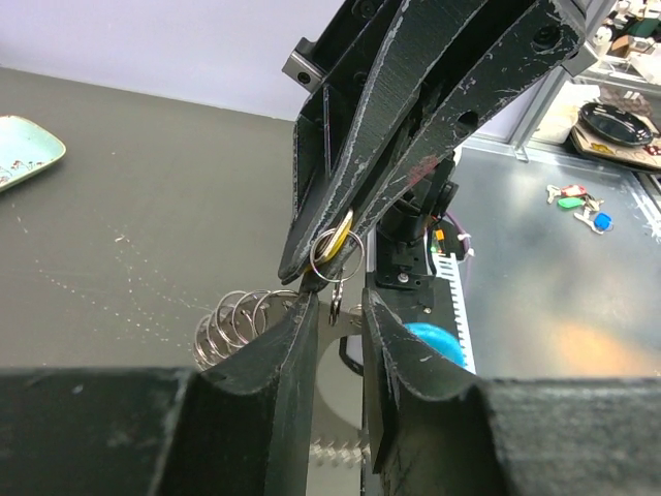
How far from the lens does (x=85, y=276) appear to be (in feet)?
1.487

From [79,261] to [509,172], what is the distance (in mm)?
689

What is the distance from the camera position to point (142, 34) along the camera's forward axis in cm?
68.1

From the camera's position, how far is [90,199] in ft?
1.728

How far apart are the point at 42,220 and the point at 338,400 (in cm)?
41.9

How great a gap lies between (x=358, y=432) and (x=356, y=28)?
35.9 centimetres

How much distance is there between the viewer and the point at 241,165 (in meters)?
0.622

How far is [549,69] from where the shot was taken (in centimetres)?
12.4

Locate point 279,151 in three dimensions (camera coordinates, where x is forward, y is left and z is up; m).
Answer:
(0.662, 0.093, 0.160)

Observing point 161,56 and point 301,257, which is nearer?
point 301,257

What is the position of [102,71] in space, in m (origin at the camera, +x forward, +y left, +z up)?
(0.736, 0.430, 0.326)

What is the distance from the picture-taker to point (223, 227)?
0.536 meters

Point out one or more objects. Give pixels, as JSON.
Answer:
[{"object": "small split ring", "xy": [347, 258]}, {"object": "keyring", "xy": [315, 258]}]

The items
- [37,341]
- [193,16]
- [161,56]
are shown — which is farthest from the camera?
[161,56]

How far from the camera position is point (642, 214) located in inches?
28.32

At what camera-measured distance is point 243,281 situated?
0.486 meters

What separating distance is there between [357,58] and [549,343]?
0.477 m

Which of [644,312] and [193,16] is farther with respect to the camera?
[193,16]
